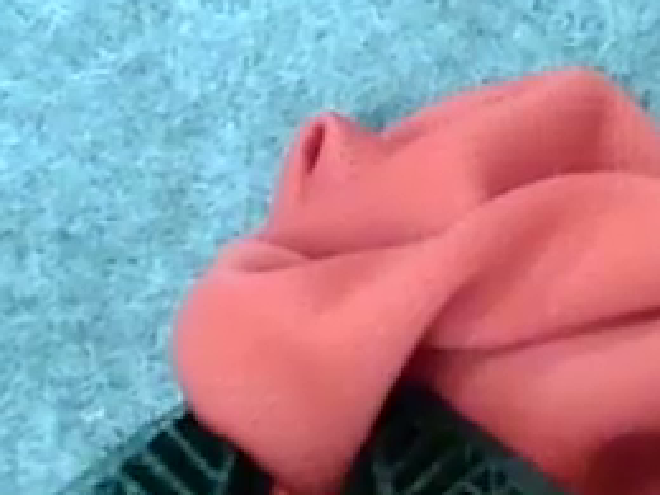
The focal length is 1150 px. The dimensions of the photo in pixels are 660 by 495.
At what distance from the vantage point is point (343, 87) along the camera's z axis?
150mm

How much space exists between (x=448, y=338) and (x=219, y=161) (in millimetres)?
45

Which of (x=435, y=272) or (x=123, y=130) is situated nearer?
(x=435, y=272)

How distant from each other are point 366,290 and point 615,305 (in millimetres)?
25

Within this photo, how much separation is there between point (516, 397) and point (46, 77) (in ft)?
0.246

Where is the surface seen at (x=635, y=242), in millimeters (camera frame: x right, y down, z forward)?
(31, -1, 117)

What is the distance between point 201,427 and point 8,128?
5.5cm

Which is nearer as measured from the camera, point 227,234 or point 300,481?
point 300,481

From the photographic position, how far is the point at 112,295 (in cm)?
14.8

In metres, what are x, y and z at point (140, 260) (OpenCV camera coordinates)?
(-0.024, 0.002, 0.149)

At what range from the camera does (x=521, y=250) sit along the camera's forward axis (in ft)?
0.391

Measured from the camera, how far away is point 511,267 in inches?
4.70

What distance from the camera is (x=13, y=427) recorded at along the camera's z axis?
147 mm

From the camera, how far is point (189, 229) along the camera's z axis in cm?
14.9

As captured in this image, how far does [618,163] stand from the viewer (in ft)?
0.426

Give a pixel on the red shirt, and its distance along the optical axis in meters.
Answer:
(656,336), 0.117 meters

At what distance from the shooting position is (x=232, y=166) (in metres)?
0.149
